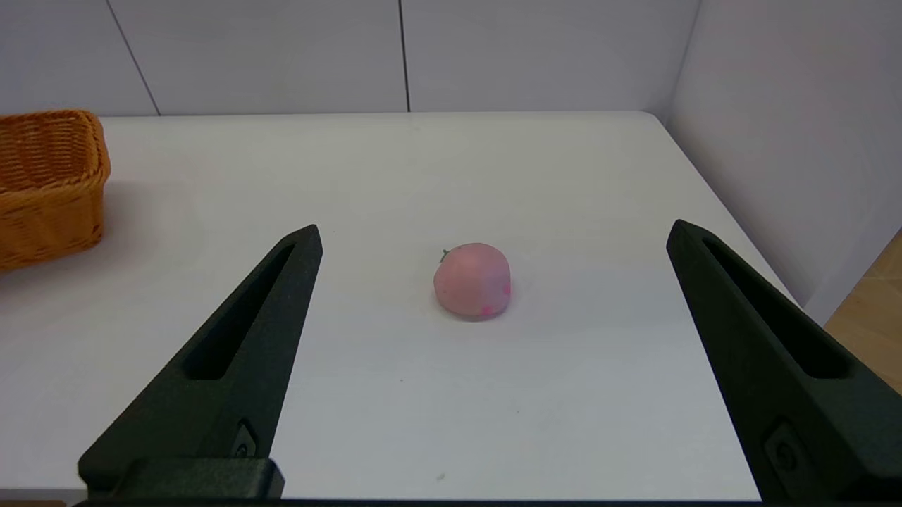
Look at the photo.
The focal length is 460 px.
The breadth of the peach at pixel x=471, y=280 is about 5.9 cm.
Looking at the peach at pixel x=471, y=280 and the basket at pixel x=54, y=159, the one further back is the basket.
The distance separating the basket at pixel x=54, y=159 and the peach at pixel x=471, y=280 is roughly 54.3 cm.
